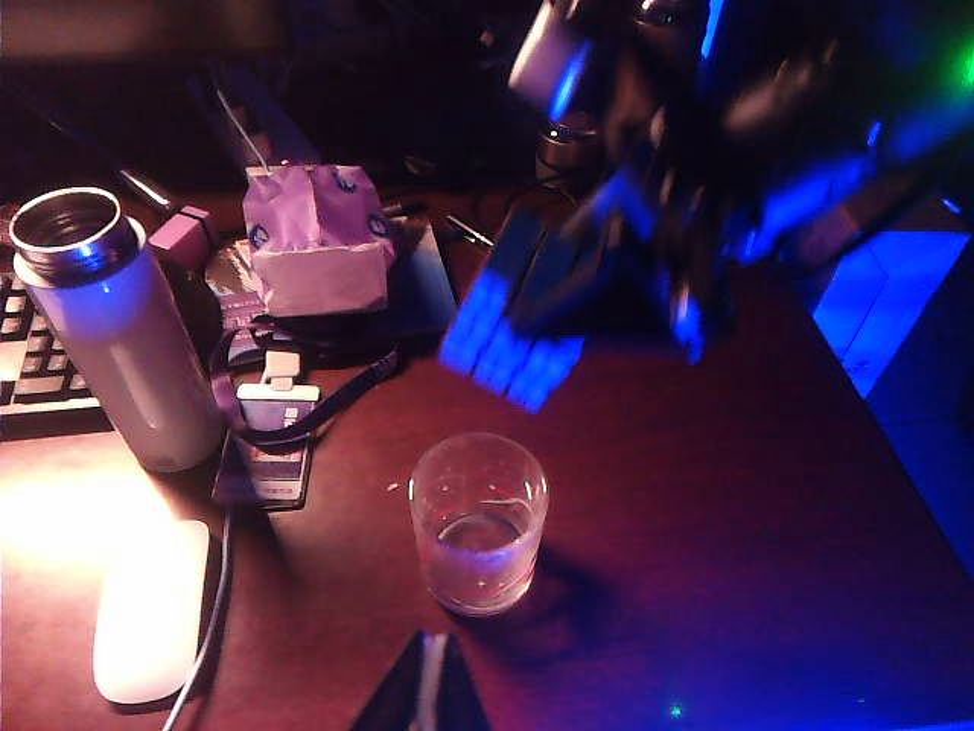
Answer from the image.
Determine whether the white mouse at (146, 631) is within 0.2 meters of the end-effector fingertips. Write 1 for yes and 0 for no.
0
What's the camera depth reading for the tall bottle at (93, 277)?
about 0.363 meters
To get my fingers lined up with the tall bottle at (93, 277), which way and how far do I move sideways?
left 0.206 meters
